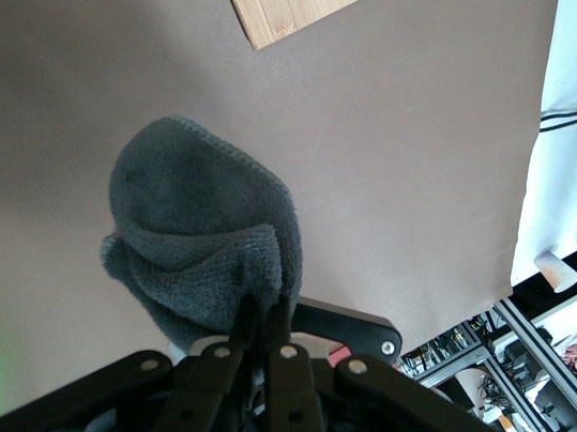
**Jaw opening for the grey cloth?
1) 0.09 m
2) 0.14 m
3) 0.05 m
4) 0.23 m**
1

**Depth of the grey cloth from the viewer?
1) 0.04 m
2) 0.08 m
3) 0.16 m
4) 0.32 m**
3

